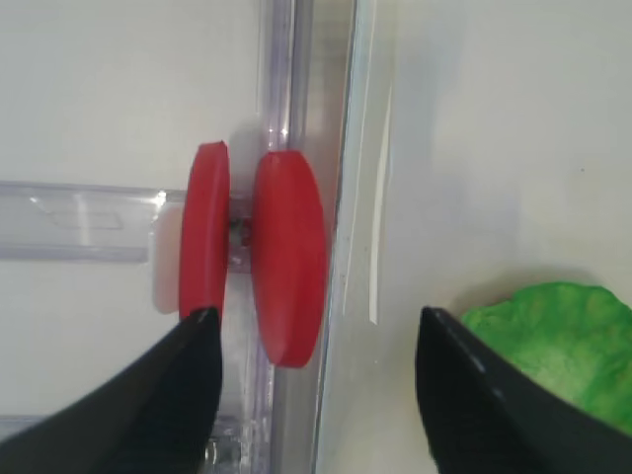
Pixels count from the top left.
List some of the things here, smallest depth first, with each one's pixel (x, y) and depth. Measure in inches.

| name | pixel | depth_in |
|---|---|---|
| red oval object | [203, 257] | 5.6 |
| red oval object | [288, 261] | 6.0 |
| green crumpled leaf | [574, 341] | 8.9 |

